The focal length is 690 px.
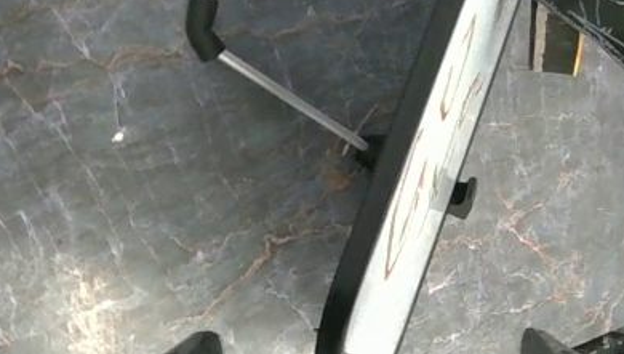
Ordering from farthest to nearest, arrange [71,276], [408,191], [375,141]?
[375,141]
[71,276]
[408,191]

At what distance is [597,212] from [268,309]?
0.274 meters

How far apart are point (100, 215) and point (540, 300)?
293 mm

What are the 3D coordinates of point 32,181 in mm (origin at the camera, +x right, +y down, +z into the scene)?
(-98, 2, 255)

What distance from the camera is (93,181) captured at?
0.267 metres

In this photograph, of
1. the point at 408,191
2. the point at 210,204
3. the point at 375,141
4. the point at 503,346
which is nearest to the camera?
the point at 408,191

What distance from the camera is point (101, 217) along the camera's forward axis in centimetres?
26.9

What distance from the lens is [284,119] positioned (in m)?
0.316

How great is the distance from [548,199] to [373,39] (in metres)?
0.173

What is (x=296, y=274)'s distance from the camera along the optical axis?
323 mm

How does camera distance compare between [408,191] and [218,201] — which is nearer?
[408,191]

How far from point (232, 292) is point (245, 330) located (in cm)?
1.9

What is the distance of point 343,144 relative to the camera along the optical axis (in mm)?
337

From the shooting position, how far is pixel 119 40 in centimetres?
27.1

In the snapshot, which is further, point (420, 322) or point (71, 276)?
point (420, 322)

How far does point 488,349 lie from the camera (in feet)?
1.342

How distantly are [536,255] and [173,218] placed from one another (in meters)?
0.251

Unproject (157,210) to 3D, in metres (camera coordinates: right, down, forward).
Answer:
(-0.061, 0.014, 0.282)

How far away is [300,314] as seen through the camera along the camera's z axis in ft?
1.066

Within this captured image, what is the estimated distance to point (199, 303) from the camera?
0.966ft

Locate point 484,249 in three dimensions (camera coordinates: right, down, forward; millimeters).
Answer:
(102, 43, 401)

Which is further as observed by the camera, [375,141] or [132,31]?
[375,141]
